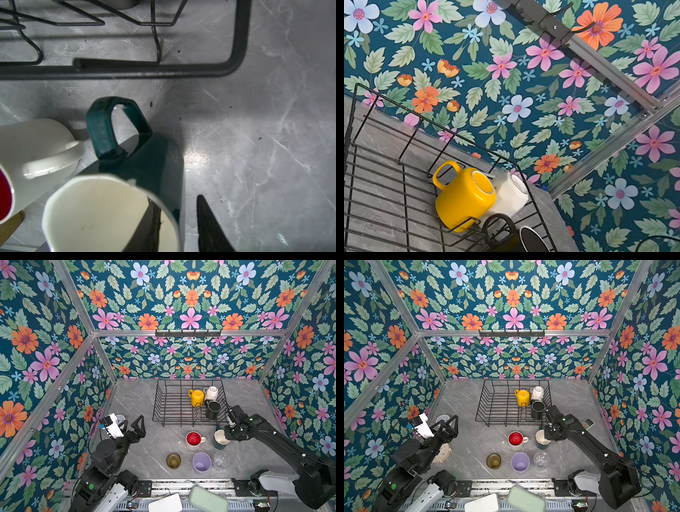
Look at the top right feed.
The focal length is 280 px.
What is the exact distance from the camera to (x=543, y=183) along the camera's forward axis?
111.5 centimetres

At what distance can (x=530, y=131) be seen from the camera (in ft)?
3.077

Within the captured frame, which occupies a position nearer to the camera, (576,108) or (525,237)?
(525,237)

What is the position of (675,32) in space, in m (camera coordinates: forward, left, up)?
(0.872, -0.375, 0.220)

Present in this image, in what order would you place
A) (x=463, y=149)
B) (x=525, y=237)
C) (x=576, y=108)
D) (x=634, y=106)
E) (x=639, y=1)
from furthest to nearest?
1. (x=634, y=106)
2. (x=576, y=108)
3. (x=463, y=149)
4. (x=639, y=1)
5. (x=525, y=237)

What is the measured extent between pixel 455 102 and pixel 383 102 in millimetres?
200

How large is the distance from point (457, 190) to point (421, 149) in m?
0.208

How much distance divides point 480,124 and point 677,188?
1.704ft

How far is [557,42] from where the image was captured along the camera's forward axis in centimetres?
77.9

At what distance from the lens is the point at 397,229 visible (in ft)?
1.542

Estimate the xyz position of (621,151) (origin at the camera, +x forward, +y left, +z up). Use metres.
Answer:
(1.054, -0.309, -0.070)

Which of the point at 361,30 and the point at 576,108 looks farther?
the point at 576,108

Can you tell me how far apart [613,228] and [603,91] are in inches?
14.71

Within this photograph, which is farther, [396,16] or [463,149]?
[463,149]

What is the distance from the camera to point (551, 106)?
904mm

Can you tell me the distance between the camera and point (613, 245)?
0.974 meters

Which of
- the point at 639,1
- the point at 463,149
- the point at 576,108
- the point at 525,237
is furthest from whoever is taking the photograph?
the point at 576,108

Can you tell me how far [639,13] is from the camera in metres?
0.799

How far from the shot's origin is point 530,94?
0.853m

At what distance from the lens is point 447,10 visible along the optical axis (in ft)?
2.027

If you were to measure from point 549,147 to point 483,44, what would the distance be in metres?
0.431

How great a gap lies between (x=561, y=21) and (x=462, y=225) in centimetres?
49.3

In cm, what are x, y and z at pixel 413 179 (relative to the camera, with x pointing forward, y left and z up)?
(60.0, 21.3, -11.2)
